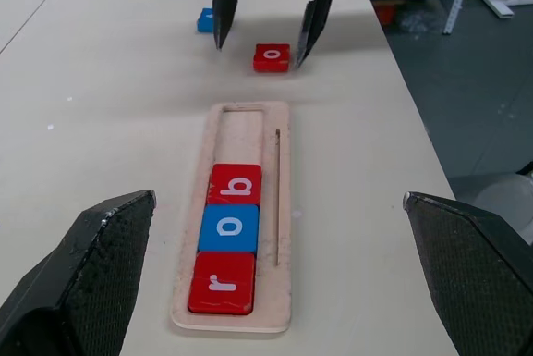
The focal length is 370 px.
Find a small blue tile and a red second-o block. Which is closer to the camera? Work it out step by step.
Small blue tile: pixel (229, 226), depth: about 20.1 cm
Red second-o block: pixel (272, 56), depth: about 30.2 cm
Compare the depths: 20.1 < 30.2
Closer to the camera: small blue tile
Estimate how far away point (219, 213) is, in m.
0.207
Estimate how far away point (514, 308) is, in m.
0.062
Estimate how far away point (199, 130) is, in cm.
25.8
